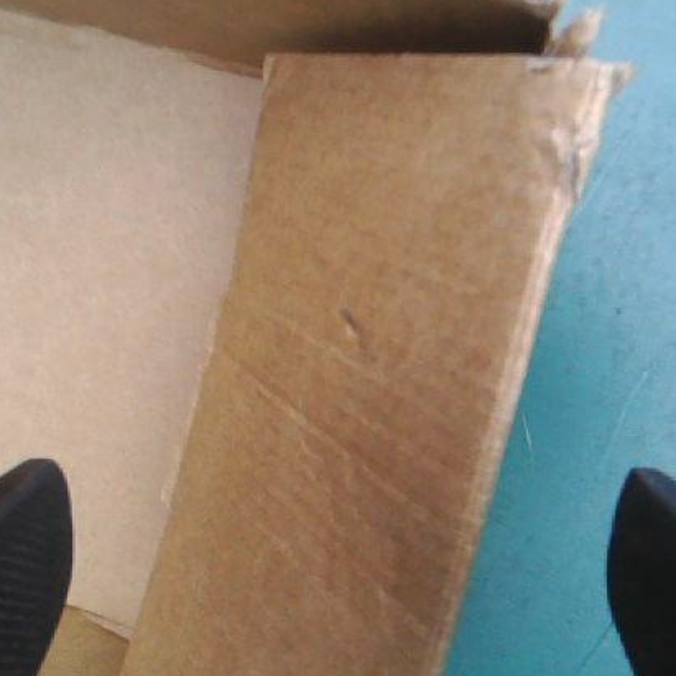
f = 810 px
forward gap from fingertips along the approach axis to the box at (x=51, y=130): 0.150 metres
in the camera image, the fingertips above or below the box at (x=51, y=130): below
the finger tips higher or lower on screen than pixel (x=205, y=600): higher
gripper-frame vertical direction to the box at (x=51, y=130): up
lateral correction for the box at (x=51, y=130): left
